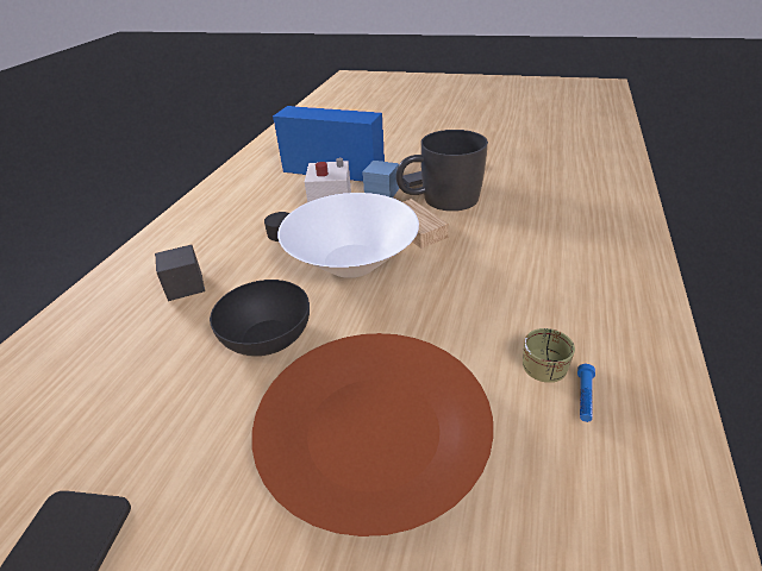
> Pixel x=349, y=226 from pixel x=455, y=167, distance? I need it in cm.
16.3
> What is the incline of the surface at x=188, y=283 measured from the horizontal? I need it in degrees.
90
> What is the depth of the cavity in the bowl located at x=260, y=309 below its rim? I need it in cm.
3.7
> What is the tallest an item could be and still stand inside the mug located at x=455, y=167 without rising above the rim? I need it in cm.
8.4
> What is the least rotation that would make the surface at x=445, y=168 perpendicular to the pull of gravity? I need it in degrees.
89
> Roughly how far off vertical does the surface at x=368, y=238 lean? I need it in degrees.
45
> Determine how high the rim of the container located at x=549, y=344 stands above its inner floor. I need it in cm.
2.5
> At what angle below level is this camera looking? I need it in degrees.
38
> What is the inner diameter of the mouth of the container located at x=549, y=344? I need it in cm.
4.1
